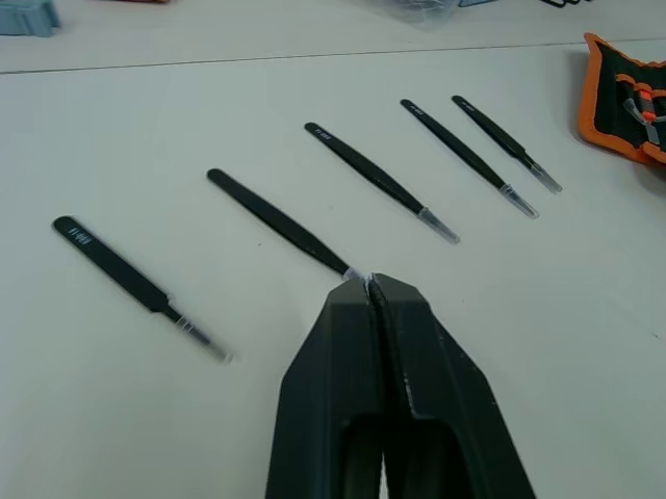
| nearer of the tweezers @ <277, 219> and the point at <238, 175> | tweezers @ <277, 219> |
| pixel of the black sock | no black sock in this image |
